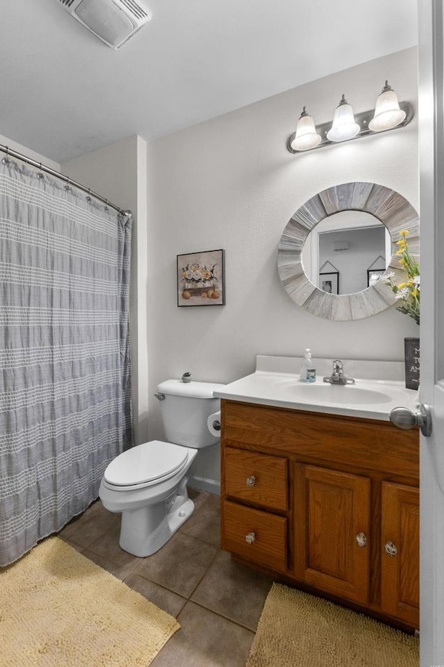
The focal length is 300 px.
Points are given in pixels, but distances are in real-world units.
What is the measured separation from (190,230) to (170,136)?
2.28 feet

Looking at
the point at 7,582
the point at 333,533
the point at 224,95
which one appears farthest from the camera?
the point at 224,95

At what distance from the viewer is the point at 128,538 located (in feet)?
4.85

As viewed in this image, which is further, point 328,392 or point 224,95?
point 224,95

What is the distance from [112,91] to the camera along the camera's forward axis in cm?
169

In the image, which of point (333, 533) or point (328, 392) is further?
point (328, 392)

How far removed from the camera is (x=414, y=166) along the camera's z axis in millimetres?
1404

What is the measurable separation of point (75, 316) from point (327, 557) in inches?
65.2

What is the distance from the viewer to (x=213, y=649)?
3.45ft

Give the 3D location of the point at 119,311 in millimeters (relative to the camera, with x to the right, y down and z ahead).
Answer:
(-694, -147, 2027)

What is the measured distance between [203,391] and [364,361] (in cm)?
87

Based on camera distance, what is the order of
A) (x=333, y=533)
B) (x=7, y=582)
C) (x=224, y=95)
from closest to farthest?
(x=333, y=533) < (x=7, y=582) < (x=224, y=95)

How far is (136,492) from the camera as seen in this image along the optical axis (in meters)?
1.36

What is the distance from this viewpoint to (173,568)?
1.39m

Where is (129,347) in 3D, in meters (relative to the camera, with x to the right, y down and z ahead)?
(-0.65, 0.10, 2.11)

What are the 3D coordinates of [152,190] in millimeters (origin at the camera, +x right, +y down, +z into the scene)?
(-495, -1016, 2132)

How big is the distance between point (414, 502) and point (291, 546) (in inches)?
20.0

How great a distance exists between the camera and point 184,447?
1.75m

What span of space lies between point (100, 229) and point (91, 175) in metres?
0.71

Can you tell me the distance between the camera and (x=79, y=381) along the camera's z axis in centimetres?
174

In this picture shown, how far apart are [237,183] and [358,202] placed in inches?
28.2

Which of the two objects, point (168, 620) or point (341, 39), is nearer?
point (168, 620)

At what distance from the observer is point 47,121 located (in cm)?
193
